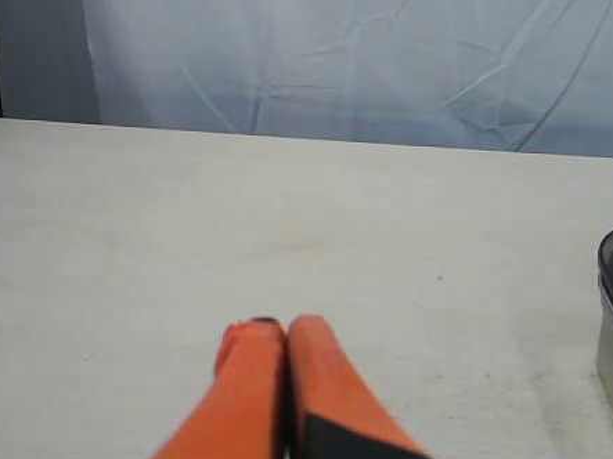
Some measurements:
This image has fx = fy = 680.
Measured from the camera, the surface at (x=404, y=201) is 596mm away.
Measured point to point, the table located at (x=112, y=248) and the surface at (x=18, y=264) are 66mm apart.
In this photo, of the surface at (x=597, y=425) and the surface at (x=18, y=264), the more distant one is the surface at (x=18, y=264).
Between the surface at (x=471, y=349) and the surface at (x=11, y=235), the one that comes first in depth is the surface at (x=471, y=349).
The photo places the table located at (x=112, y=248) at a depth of 508mm.
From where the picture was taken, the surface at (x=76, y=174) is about 609mm away.
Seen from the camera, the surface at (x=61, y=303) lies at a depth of 449mm.
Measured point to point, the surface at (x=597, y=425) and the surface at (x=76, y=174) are 454mm apart.
